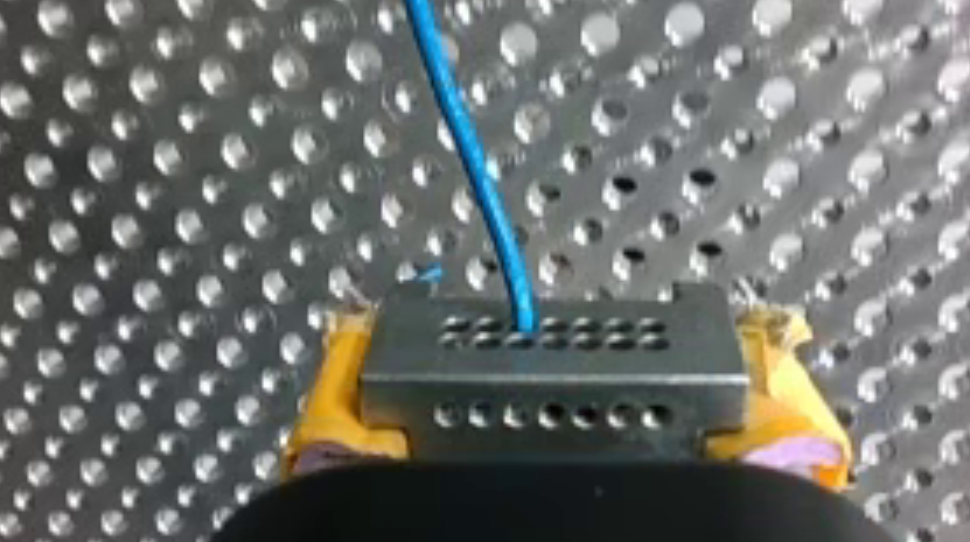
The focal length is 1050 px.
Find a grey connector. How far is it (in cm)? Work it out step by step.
Position in the image: (548, 358)
Edges: (365, 369), (744, 374)
Span in pixels = sqrt((744 - 365)^2 + (374 - 369)^2) = 379 px
Physical span ≈ 4.2 cm
Depth = focal length * physical span / span in pixels = 1050 * 4.2 / 379 = 11.6 cm
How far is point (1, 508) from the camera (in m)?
0.35
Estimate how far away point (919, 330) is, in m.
0.27
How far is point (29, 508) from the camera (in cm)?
34.6
